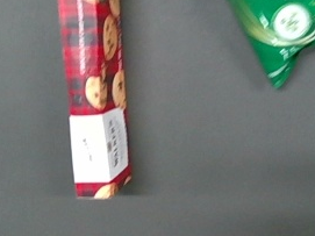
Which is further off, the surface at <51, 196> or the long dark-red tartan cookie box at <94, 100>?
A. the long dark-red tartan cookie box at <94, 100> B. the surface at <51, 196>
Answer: B
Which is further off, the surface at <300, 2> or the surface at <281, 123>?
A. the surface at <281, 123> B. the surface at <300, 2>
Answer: A
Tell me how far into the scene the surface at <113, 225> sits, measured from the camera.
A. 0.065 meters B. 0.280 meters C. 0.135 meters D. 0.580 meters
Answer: D
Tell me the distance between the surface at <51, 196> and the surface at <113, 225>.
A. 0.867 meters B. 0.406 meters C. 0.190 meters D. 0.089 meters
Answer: D
